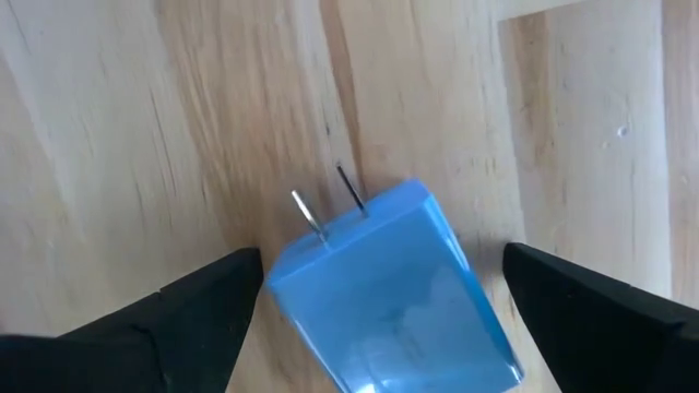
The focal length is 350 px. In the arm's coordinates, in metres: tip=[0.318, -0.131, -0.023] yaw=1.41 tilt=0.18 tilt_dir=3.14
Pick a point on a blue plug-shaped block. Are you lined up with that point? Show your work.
Blue plug-shaped block: at (389, 295)
Spot straight below the gripper: (391, 255)
Offset right in the image ≈ -0.003 m
Offset up in the image ≈ 0.005 m, after correcting for the viewing angle (in raw pixels, the point is below the landing spot)
Image right, in the arm's axes = (cos(yaw), sin(yaw)) = (cos(1.41), sin(1.41)) = (0.160, 0.987)
Image up, in the arm's axes = (-sin(yaw), cos(yaw)) = (-0.987, 0.160)
Move = offset right × image right + offset up × image up = -0.003 × (0.160, 0.987) + 0.005 × (-0.987, 0.160) = (-0.005, -0.002) m
Target = tip + move = (0.318, -0.131) + (-0.005, -0.002) = (0.313, -0.133) m
Length of the move = √((-0.005)² + (-0.002)²) = 0.005 m
Lined up (within 0.02 m)? 0.005 < 0.02, so yes
